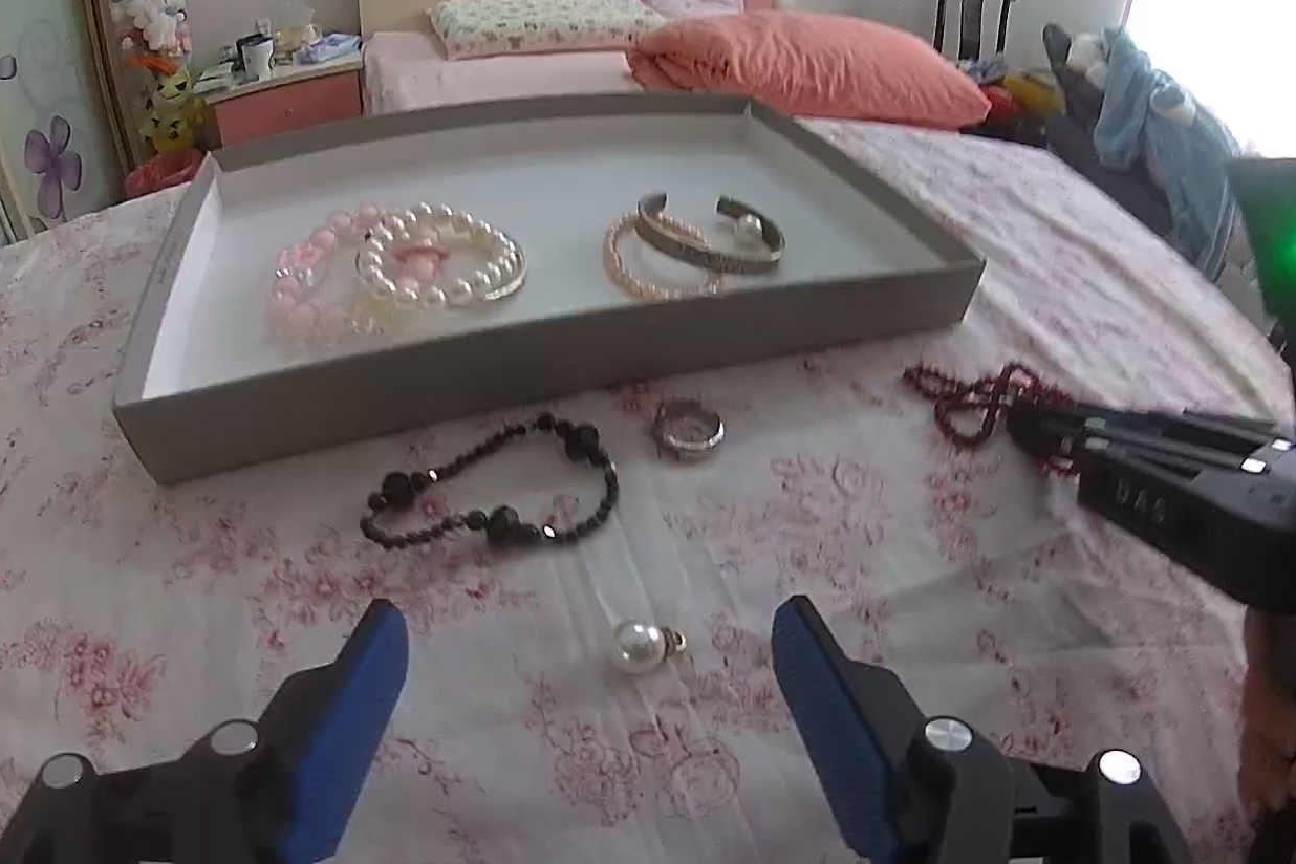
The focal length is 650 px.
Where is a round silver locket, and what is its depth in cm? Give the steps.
Position in the image: (687, 429)
Opposite edges: (651, 429), (725, 429)
Size in pixels = 725 - 651 = 74 px
Physical size ≈ 2.4 cm
Depth = focal length * physical size / size in pixels = 650 * 2.4 / 74 = 21.1 cm
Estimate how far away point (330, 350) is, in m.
0.214
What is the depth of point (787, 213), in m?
0.305
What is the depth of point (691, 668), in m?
0.147
